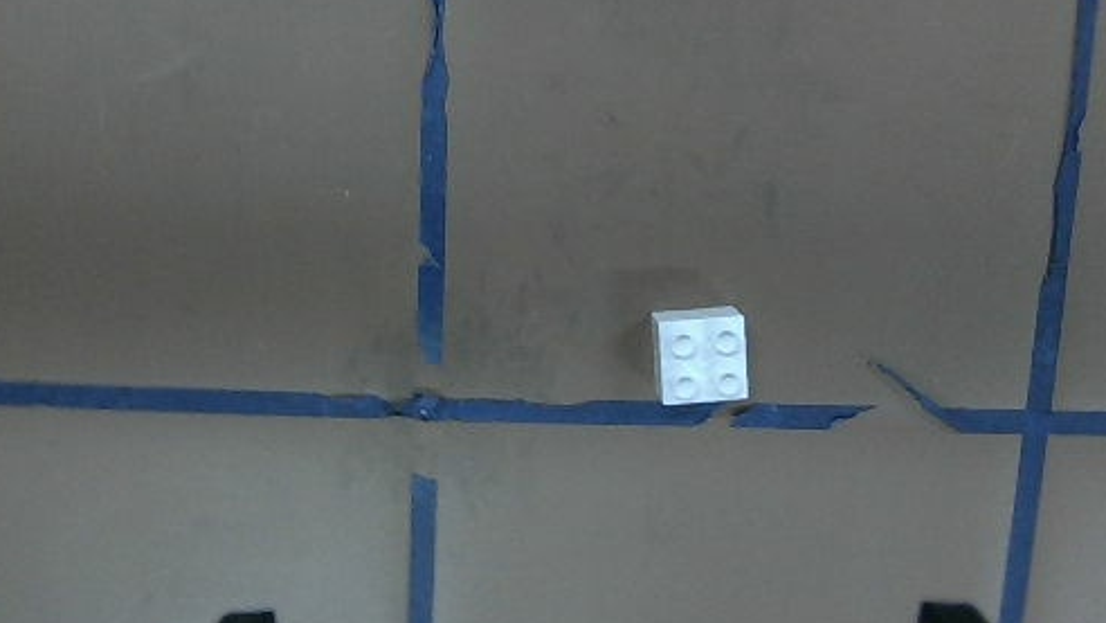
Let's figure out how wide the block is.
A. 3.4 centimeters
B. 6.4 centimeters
A.

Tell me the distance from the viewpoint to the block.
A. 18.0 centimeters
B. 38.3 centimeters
B.

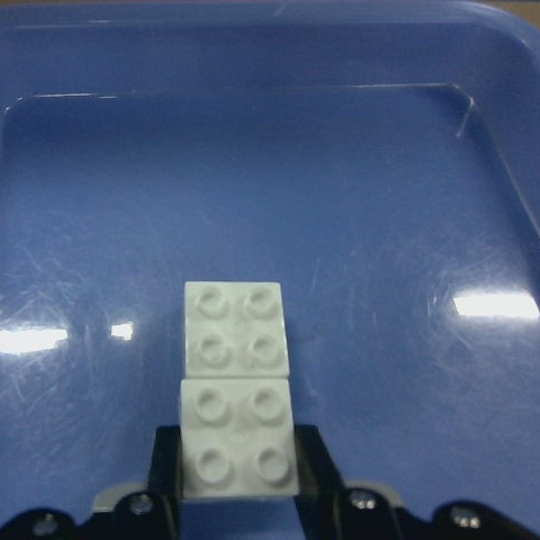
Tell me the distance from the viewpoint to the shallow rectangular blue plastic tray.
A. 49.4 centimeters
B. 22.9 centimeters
B.

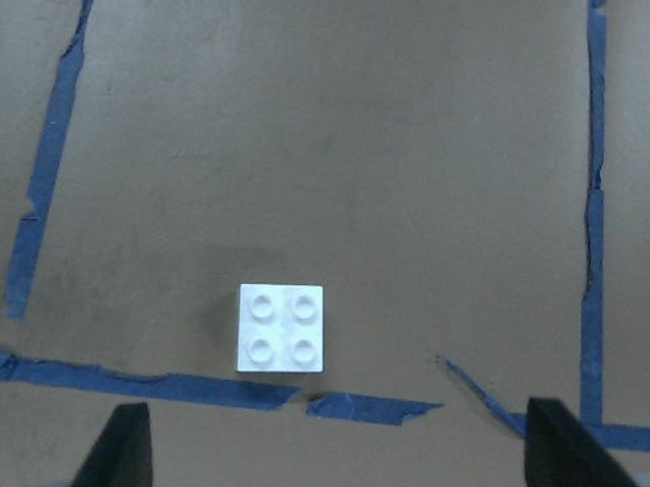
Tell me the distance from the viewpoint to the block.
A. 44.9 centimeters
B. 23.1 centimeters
B.

